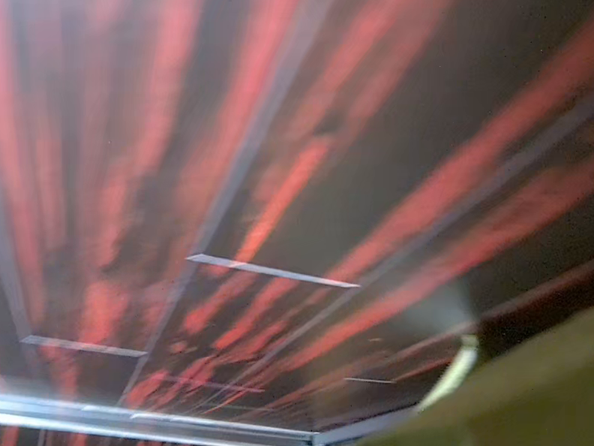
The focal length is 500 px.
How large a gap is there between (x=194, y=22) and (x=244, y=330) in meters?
0.296

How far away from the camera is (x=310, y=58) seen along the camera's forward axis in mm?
185

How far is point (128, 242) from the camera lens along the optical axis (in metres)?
0.296

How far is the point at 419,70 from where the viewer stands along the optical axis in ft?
0.632

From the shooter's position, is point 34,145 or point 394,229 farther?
point 394,229

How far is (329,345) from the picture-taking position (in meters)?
0.459

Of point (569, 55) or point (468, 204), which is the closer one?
point (569, 55)

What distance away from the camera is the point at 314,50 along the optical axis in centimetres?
18.3

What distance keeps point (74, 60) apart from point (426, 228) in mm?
193

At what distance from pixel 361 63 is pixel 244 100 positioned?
0.046 meters

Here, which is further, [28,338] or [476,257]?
[28,338]

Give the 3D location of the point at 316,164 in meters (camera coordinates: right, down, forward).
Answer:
(0.008, -0.024, 0.235)

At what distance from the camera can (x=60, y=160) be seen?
0.744 feet

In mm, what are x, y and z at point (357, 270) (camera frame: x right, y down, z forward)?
(38, 30, 329)

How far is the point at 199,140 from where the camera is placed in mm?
219

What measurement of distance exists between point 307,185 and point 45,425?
0.805 metres

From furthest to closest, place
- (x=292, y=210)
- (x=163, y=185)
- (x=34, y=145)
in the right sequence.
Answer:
(x=292, y=210), (x=163, y=185), (x=34, y=145)

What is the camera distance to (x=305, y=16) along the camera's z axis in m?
0.171

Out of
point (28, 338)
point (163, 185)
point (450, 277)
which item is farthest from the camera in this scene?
point (28, 338)

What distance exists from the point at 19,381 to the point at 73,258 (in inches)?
17.07

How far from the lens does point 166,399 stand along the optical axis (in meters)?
0.680

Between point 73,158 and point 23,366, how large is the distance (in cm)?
44.2

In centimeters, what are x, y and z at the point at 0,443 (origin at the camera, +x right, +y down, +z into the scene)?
(-50.6, 35.2, 77.7)
